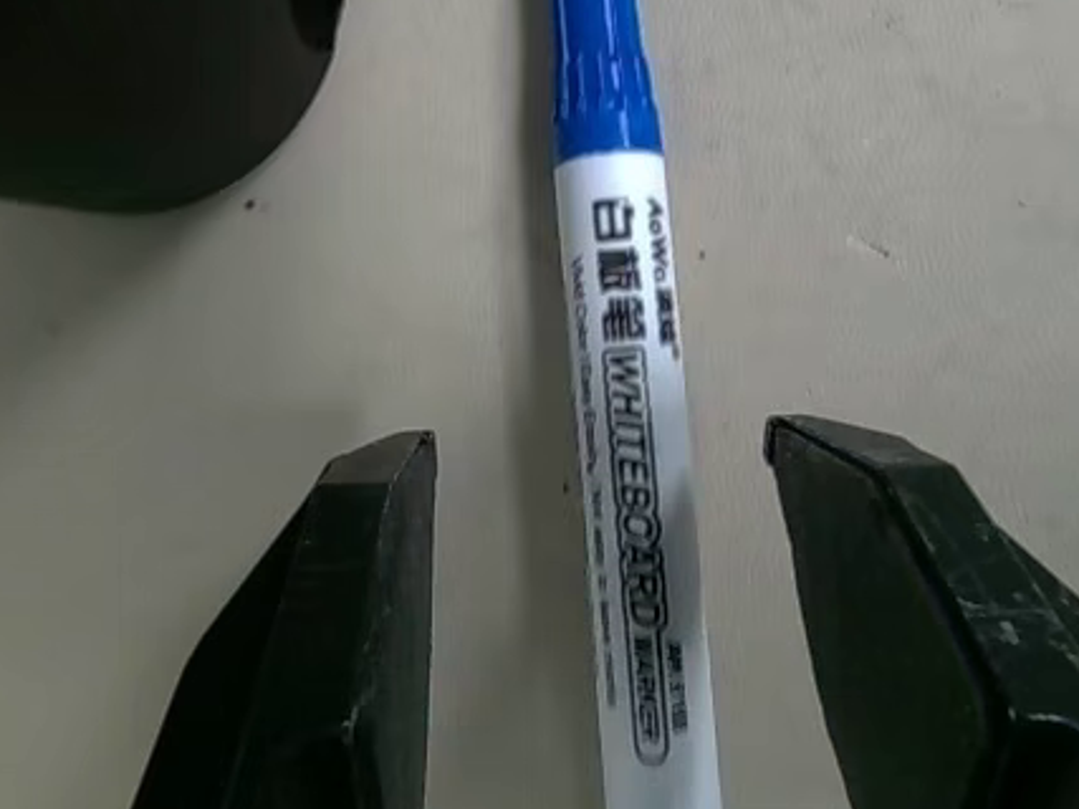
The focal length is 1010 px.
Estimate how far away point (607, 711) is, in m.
0.118
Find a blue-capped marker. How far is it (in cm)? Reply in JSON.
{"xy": [625, 420], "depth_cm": 12.0}
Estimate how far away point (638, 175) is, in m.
0.124
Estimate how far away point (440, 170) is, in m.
0.138
